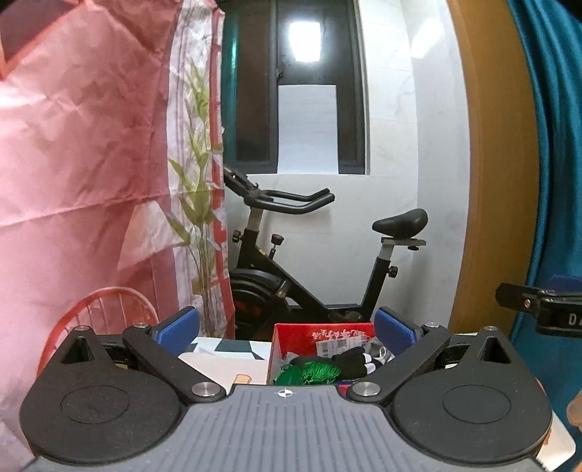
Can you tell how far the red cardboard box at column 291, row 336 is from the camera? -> ~66 centimetres
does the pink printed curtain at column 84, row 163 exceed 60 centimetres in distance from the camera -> no
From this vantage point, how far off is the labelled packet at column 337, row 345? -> ~66 centimetres
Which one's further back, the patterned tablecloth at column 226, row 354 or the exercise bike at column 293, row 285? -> the exercise bike
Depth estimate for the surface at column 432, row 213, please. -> ~113 centimetres
